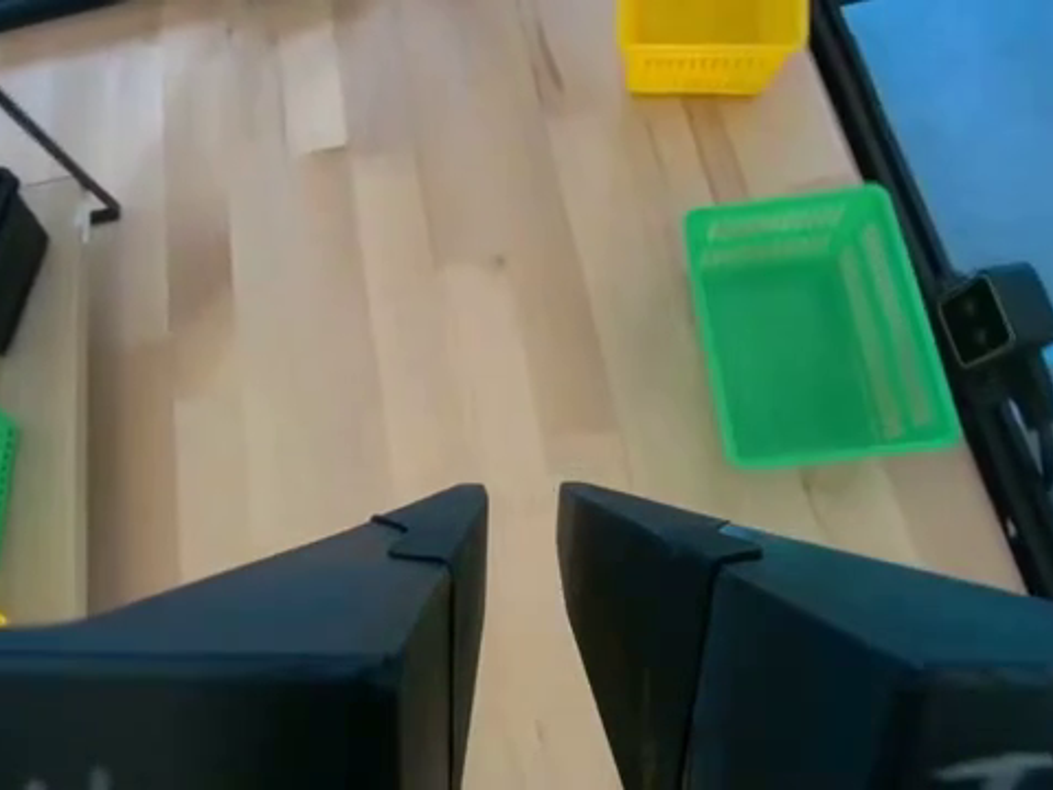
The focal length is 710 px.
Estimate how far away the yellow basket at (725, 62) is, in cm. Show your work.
Real size ≈ 11.1 cm
Opposite edges: (621, 47), (801, 47)
Size in the image = 801 - 621 = 180 px
Depth = focal length × real size / size in the image = 710 × 11.1 / 180 = 43.8 cm
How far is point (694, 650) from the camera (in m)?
0.060
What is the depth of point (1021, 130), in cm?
140.2
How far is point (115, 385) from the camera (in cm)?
48.9
